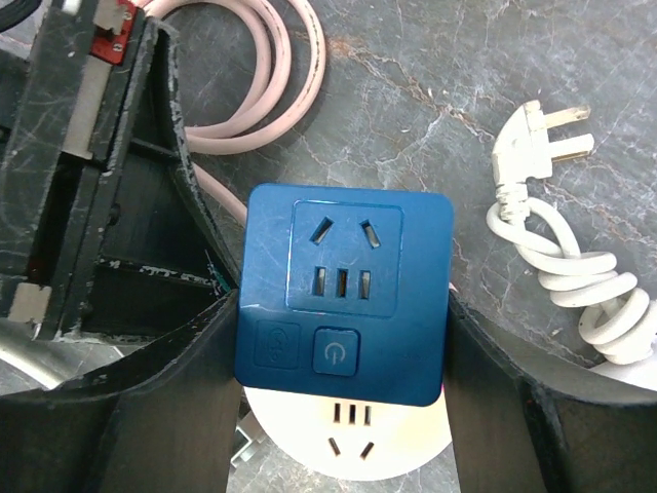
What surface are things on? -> A grey marble-patterned surface
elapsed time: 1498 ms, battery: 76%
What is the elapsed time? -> The elapsed time is 1498 ms.
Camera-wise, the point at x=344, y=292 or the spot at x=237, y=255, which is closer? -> The point at x=344, y=292 is closer to the camera.
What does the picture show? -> A gripper holds a blue socket unit with a power button above a round white socket unit, with a coiled white plug cord, a pink cable and a black object on a grey marbled surface.
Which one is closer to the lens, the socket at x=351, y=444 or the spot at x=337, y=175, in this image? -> The socket at x=351, y=444 sits closer.
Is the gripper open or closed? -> It is closed around a blue socket unit.
